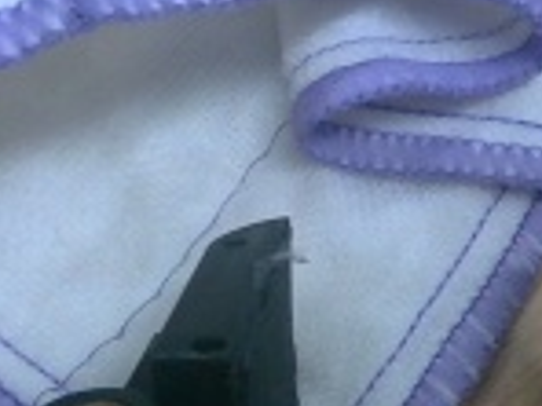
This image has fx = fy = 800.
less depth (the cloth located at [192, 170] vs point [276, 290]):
point [276, 290]
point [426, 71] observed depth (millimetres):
112
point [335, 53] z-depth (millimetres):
112
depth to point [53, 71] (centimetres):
11.7
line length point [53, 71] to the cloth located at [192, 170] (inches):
0.9
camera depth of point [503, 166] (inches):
4.6
